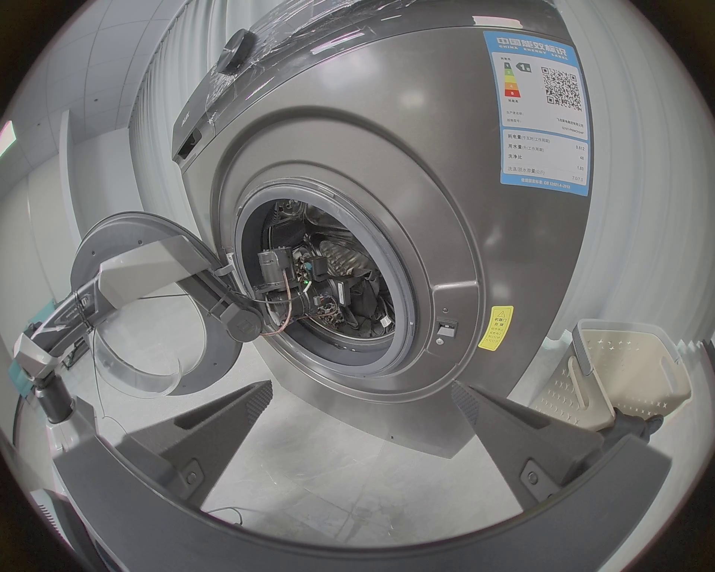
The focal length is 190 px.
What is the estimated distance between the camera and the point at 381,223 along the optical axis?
0.168 m

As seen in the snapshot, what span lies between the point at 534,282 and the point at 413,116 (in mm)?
151

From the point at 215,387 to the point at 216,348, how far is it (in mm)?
497

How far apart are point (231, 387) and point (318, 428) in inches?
16.83

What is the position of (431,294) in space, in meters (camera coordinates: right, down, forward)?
(0.071, 0.008, 0.181)

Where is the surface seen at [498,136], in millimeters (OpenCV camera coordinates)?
(88, -95, 86)

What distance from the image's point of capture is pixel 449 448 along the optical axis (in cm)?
32.5

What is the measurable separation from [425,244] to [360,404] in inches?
14.38

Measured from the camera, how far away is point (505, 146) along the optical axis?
8.7cm

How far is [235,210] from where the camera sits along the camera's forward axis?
0.262 metres

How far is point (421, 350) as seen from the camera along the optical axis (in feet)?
0.726

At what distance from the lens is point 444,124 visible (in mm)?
98

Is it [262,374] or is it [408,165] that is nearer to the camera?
[408,165]

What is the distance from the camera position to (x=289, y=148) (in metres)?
0.167

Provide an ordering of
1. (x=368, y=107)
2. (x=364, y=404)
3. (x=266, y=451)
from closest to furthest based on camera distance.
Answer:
1. (x=368, y=107)
2. (x=364, y=404)
3. (x=266, y=451)

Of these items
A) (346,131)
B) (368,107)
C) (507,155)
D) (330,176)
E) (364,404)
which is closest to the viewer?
(507,155)

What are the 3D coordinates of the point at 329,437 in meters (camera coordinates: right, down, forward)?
(-0.086, 0.449, 0.479)

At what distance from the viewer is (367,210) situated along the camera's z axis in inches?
6.61

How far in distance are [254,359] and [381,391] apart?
70.2cm

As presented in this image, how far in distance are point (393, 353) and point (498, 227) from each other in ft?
0.616

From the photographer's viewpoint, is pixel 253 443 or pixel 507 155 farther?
pixel 253 443

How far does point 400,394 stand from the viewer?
0.289 m
